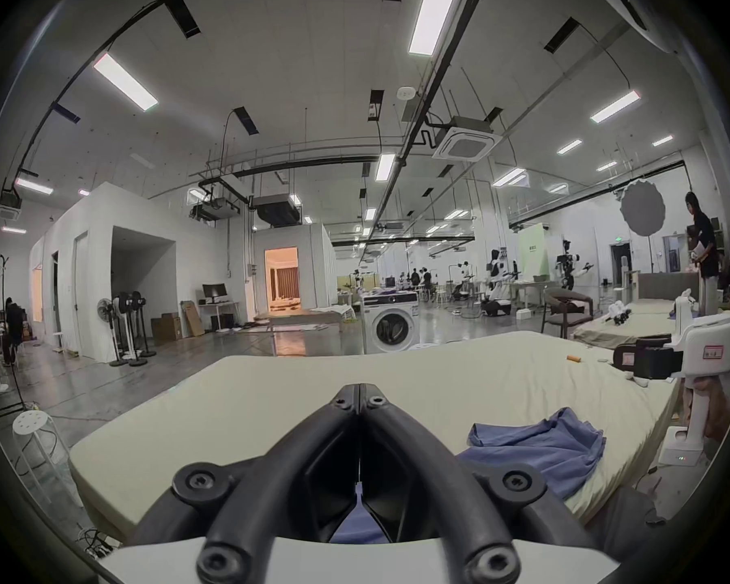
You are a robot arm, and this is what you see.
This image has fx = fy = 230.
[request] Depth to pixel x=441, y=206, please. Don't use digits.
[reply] nine hundred nineteen centimetres
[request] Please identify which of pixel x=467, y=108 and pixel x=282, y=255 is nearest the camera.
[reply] pixel x=467, y=108
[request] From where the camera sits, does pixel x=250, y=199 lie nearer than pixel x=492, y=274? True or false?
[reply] false
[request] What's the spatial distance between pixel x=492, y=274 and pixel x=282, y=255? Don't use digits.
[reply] six hundred forty centimetres
